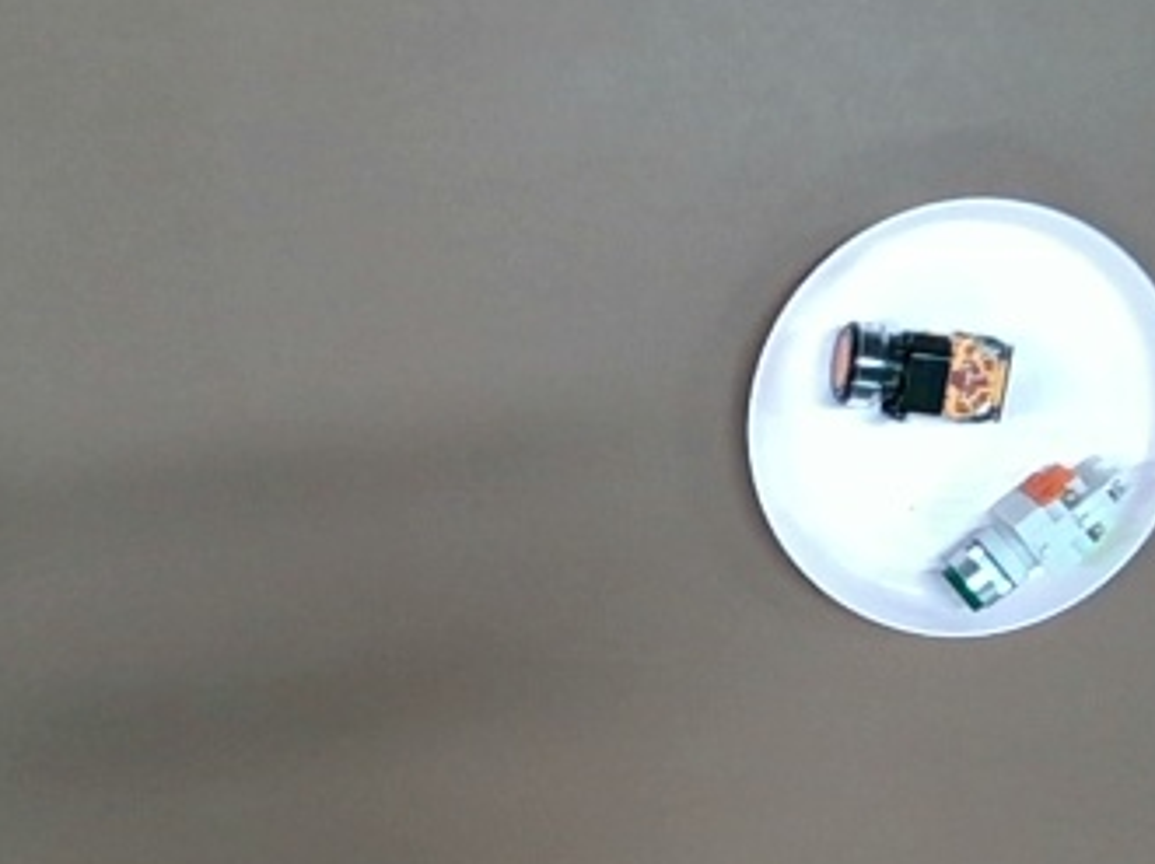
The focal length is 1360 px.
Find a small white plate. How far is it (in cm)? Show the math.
Location: (869, 501)
Endpoints: (969, 201), (969, 634)
Size in pixels = 634 − 201 = 433 px
Actual size ≈ 18.3 cm
Depth = focal length × actual size ÷ size in pixels = 1360 × 18.3 ÷ 433 = 57.5 cm
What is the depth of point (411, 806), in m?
0.625
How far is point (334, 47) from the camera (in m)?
0.550
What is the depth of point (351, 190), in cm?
56.2
